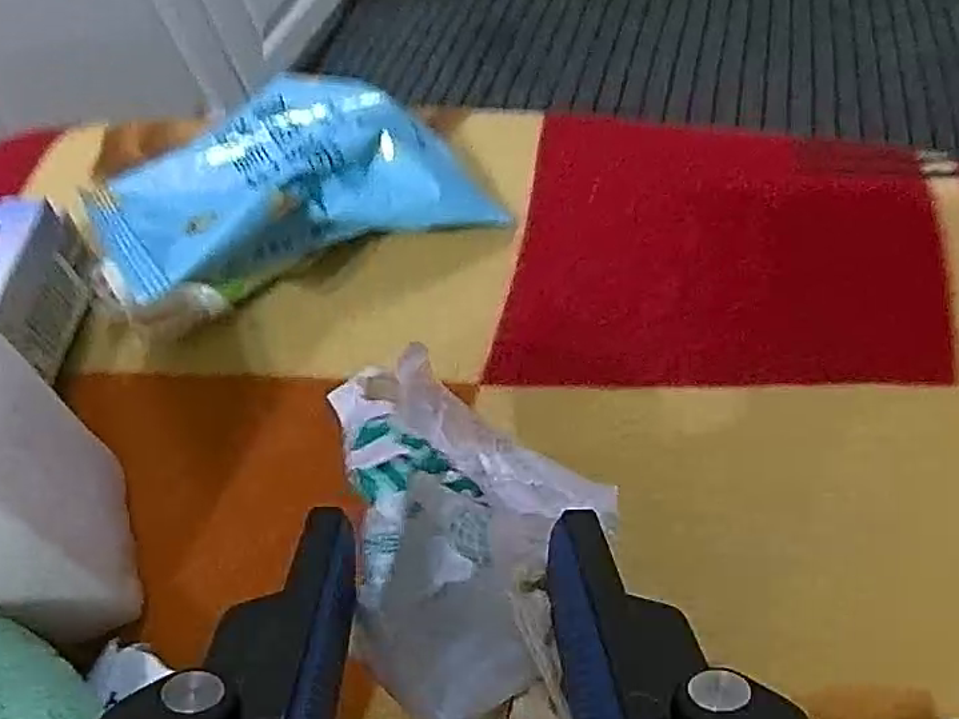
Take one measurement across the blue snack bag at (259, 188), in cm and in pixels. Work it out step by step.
Physical span ~ 10.9 cm
Edges: (89, 237), (439, 137)
Span in the image = sqrt((439 - 89)**2 + (237 - 137)**2) = 364 px
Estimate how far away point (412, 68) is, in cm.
126.4
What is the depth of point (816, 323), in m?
0.20
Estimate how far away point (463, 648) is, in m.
0.11
